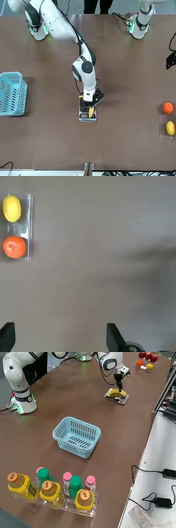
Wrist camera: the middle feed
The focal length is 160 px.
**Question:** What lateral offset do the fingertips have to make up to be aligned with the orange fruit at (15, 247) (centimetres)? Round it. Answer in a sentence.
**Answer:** Centering the tool tip on the orange fruit at (15, 247) calls for a sideways translation of 18 cm to the left.

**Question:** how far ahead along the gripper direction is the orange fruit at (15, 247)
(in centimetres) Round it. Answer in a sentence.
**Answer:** Projected onto the approach axis, the distance from the fingertips to the orange fruit at (15, 247) comes to 36 cm.

